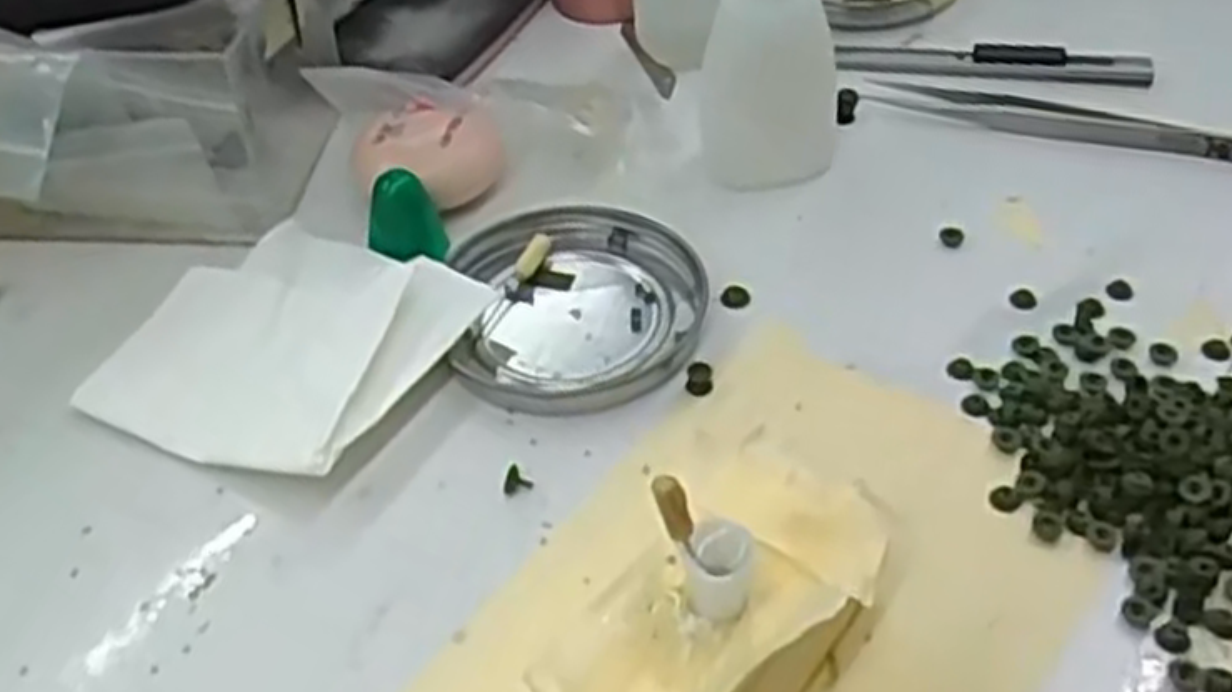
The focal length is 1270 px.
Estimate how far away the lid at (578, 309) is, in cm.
36.8
